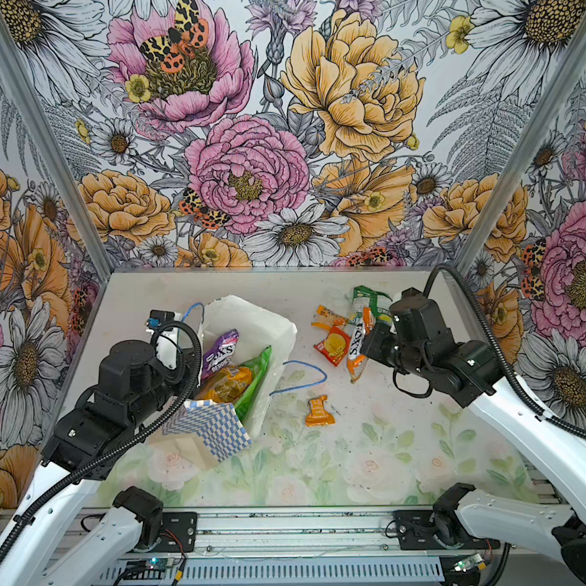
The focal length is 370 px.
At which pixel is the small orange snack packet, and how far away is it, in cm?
(317, 415), 90.5 cm
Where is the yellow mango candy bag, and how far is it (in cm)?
(231, 382), 83.9 cm
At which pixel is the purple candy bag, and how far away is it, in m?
(219, 353), 0.868 m
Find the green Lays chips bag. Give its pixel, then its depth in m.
(259, 366), 0.841 m
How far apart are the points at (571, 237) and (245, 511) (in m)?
0.938
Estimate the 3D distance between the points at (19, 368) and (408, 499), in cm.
90.2
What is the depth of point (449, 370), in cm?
49.9
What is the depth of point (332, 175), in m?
1.015
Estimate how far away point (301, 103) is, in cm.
87.4
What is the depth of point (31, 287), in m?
0.871
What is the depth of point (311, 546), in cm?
74.6
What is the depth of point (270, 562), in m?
0.721
